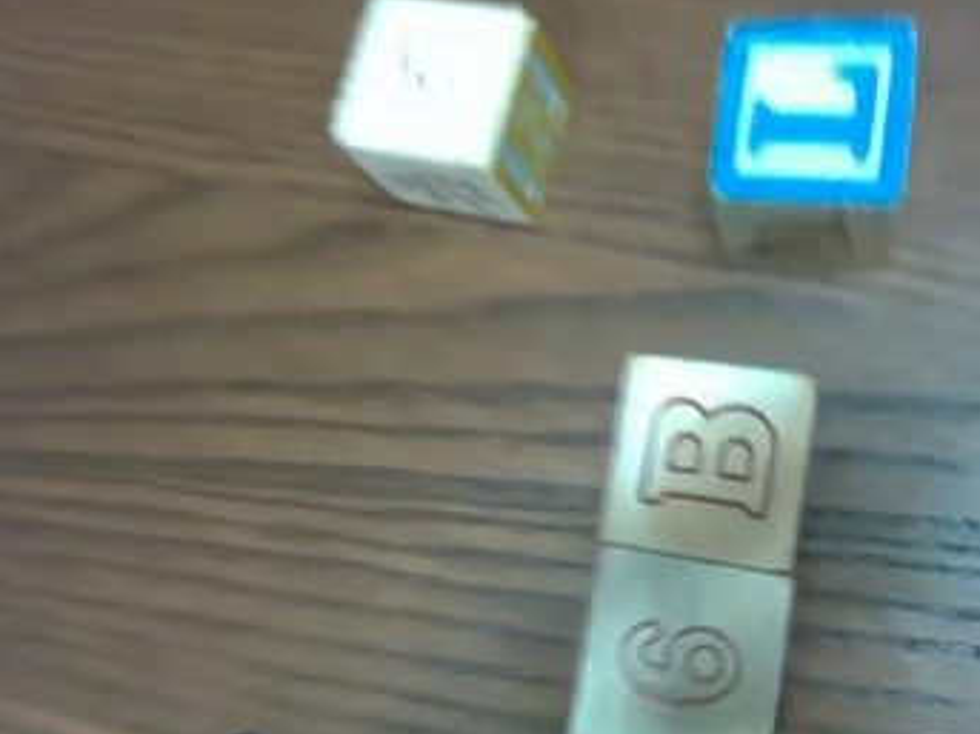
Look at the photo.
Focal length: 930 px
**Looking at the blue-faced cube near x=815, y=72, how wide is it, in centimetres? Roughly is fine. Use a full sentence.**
To fit around the blue-faced cube near x=815, y=72, the fingers should spread 3 cm.

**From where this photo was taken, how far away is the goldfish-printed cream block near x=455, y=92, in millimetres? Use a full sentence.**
Seen from the camera, the goldfish-printed cream block near x=455, y=92 lies at a depth of 160 mm.

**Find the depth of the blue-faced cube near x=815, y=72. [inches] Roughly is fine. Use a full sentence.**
The estimated depth of the blue-faced cube near x=815, y=72 from the camera is 6 in.

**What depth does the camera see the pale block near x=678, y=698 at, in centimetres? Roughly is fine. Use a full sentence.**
The z-distance from the camera to the pale block near x=678, y=698 is 14 cm.

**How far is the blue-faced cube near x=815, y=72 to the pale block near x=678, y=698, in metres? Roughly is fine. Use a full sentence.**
Going straight from the blue-faced cube near x=815, y=72 to the pale block near x=678, y=698 covers 0.10 m.

